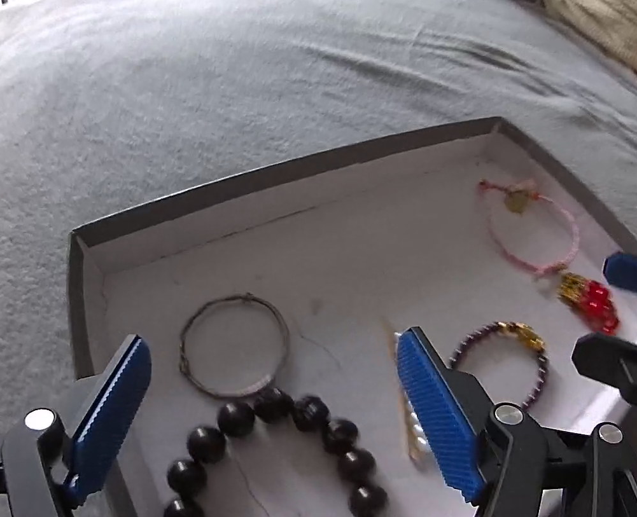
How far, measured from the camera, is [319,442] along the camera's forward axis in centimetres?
14.2

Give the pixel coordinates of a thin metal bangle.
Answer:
(233, 355)

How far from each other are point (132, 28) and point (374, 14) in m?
0.333

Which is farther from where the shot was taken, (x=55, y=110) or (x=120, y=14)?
(x=120, y=14)

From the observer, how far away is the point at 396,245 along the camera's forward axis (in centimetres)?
21.4

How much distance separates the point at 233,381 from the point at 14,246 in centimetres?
15.5

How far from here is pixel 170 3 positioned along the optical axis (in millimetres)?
466

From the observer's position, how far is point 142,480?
11.3 cm

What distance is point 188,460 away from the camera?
0.399 ft

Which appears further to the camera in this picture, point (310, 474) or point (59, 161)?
point (59, 161)

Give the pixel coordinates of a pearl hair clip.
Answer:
(410, 428)

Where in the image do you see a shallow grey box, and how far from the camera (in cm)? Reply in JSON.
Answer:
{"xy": [276, 183], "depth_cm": 19.8}

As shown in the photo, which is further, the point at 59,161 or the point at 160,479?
the point at 59,161

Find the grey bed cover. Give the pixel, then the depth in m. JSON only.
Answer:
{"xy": [211, 72], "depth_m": 0.324}

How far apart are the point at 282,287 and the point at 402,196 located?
0.101 metres

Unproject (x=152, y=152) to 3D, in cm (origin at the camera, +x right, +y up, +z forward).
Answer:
(-11.2, 7.2, 24.3)

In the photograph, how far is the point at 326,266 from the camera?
20.0 cm

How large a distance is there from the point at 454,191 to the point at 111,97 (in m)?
0.288

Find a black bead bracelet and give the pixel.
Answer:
[276,504]

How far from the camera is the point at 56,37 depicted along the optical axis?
382 millimetres

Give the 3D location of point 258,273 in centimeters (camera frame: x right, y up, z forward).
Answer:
(-2.9, -0.7, 19.2)

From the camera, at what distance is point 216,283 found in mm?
184
